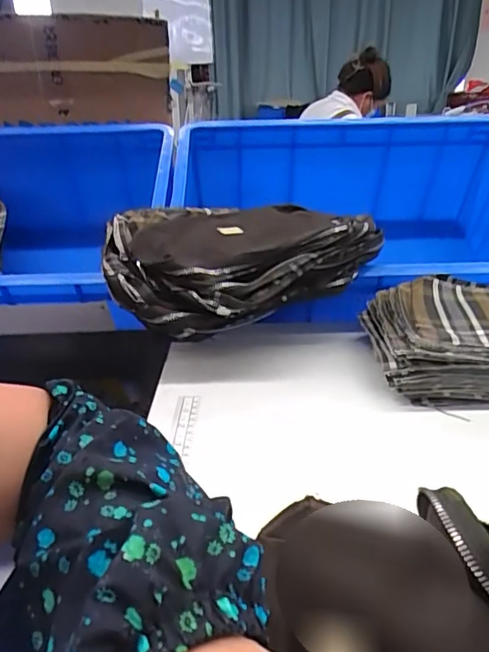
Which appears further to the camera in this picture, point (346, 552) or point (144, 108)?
point (144, 108)

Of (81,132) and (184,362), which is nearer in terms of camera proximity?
(184,362)

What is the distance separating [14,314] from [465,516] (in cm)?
54.0

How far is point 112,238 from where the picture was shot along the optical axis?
553mm

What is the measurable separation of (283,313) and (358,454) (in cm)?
22.8

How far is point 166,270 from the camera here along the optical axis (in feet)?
1.698

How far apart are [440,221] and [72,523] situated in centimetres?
88.3

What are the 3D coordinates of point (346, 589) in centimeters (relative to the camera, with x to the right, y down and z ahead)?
(5.2, 13.5, 26.5)

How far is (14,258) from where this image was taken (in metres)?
0.861

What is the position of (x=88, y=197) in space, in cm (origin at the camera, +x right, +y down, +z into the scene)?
(-23.4, -19.2, 77.7)

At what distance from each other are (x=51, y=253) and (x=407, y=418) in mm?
628

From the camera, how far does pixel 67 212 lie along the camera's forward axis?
0.807m

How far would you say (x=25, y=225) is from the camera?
2.795 ft

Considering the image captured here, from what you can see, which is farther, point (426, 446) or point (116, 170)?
point (116, 170)

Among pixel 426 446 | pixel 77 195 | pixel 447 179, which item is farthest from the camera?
pixel 447 179

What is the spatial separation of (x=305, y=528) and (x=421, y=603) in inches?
2.95

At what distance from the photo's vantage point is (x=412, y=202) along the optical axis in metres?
0.945

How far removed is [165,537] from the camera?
0.712 feet

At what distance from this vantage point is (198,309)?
510 mm

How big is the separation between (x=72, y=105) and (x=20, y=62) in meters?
0.137

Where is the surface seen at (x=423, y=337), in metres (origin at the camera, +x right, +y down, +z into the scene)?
(0.169, 0.010, 0.488)

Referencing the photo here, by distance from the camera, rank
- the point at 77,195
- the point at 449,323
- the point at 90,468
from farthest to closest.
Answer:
1. the point at 77,195
2. the point at 449,323
3. the point at 90,468

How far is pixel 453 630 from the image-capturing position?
23.8 centimetres
